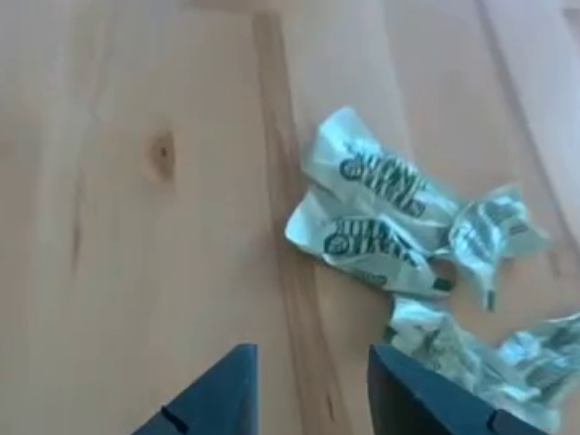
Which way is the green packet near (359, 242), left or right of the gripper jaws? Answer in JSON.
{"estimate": "right"}
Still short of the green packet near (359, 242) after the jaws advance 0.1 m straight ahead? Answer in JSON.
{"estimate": false}
